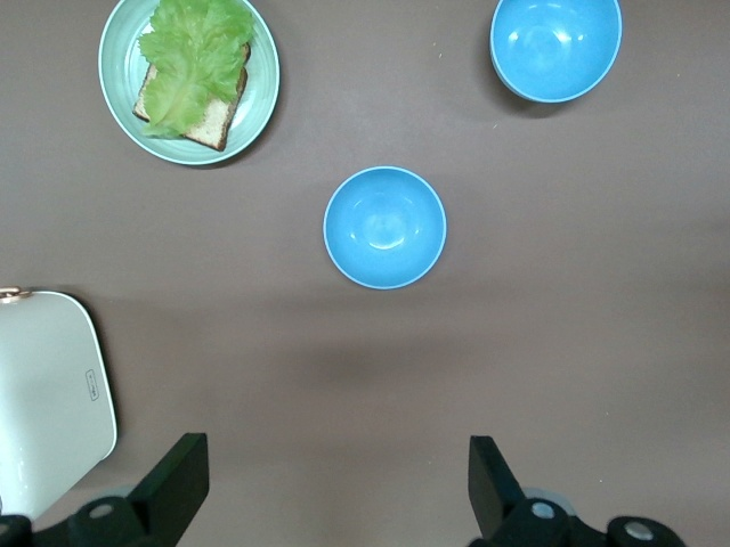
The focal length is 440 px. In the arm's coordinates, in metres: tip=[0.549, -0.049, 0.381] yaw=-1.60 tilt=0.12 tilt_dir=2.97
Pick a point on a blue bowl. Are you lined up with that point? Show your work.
Blue bowl: at (383, 215)
Going straight down, the gripper lands at: (364, 268)
Error right in the image ≈ 0.023 m
Error up in the image ≈ 0.061 m
Image right, in the arm's axes = (cos(yaw), sin(yaw)) = (cos(-1.60), sin(-1.60)) = (-0.029, -1.000)
Image up, in the arm's axes = (-sin(yaw), cos(yaw)) = (1.000, -0.029)
Move = error right * image right + error up * image up = 0.023 * (-0.029, -1.000) + 0.061 * (1.000, -0.029) = (0.060, -0.025) m
Target = tip + move = (0.549, -0.049) + (0.060, -0.025) = (0.609, -0.074) m
Distance to move = sqrt(0.060^2 + (-0.025)^2) = 0.065 m
Lined up (within 0.02 m)? 0.065 >= 0.02, so no
